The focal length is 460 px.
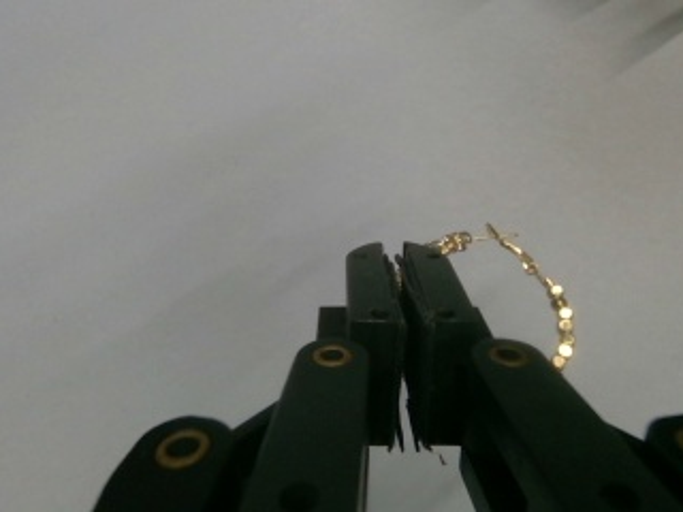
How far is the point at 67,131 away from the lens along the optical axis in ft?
0.639

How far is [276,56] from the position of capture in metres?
0.211

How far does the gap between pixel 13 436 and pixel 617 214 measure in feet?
0.743

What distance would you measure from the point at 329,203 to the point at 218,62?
0.089 m

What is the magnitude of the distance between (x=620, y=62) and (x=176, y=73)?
0.203 meters

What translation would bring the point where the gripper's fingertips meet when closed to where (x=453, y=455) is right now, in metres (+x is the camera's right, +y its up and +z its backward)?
(0.024, -0.055, -0.030)

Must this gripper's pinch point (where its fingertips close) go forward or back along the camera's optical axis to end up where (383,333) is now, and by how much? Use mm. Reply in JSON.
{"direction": "back", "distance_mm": 35}

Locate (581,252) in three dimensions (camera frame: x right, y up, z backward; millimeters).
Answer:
(90, 1, -172)

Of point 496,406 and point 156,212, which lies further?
point 156,212

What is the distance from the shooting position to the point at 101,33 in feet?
0.713

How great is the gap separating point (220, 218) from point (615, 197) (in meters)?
0.155

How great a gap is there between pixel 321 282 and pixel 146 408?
0.071 meters

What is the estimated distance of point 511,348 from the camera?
74 mm

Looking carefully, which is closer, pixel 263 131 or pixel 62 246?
pixel 62 246

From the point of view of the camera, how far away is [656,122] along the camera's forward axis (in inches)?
7.75

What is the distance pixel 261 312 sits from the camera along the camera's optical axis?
6.41 inches

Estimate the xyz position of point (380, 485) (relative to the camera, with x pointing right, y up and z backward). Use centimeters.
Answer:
(1.2, -7.0, -14.1)

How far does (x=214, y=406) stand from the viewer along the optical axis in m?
0.150

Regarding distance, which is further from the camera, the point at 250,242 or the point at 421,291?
the point at 250,242

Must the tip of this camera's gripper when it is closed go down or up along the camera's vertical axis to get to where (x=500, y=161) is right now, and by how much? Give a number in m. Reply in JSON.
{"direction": "up", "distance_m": 0.046}

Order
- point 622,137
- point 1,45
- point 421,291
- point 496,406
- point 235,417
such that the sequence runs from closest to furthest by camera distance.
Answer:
point 496,406, point 421,291, point 235,417, point 622,137, point 1,45

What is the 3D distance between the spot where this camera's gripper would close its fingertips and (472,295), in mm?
63

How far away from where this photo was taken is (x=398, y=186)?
0.183 m

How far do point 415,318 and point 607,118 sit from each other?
16.8 cm

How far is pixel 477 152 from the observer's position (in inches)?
7.50

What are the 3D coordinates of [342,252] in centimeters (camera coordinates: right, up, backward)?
(0.0, 0.1, -17.2)

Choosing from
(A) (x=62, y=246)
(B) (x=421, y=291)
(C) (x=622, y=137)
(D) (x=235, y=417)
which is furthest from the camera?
(C) (x=622, y=137)
